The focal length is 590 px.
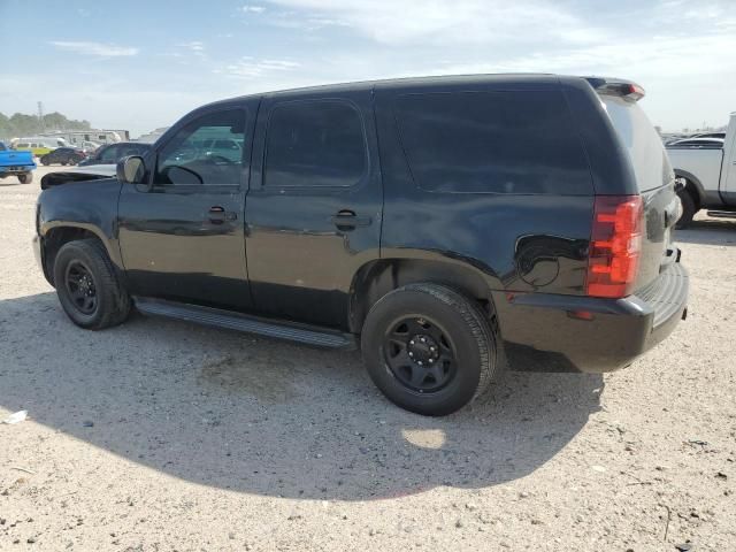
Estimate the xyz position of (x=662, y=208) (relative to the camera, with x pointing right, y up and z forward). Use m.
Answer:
(1.63, 0.37, 3.26)

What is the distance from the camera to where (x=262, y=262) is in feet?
12.5

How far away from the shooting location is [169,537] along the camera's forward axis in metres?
2.42

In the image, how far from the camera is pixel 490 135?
310cm

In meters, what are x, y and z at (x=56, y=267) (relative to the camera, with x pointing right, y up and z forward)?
(-2.64, 0.07, 4.98)

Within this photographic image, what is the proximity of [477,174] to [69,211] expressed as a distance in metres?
3.45

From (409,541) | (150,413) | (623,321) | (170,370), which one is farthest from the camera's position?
(170,370)

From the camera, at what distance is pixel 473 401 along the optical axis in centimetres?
352

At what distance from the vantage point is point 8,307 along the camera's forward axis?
18.4ft

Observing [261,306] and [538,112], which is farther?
[261,306]

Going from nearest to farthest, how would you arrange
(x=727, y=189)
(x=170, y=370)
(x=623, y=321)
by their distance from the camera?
(x=623, y=321) → (x=170, y=370) → (x=727, y=189)

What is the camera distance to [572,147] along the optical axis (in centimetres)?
288

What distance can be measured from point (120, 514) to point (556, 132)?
2.70 metres

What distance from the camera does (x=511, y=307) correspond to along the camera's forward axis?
3.04 meters

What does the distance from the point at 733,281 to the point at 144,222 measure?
20.1 feet

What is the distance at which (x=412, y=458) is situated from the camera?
118 inches

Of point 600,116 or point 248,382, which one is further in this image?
point 248,382

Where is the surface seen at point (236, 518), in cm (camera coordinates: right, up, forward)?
(-57, -105, 254)

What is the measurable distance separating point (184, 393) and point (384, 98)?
222 centimetres

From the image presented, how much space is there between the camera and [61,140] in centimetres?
4406

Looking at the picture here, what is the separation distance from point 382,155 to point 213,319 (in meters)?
1.74

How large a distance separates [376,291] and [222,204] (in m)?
1.20
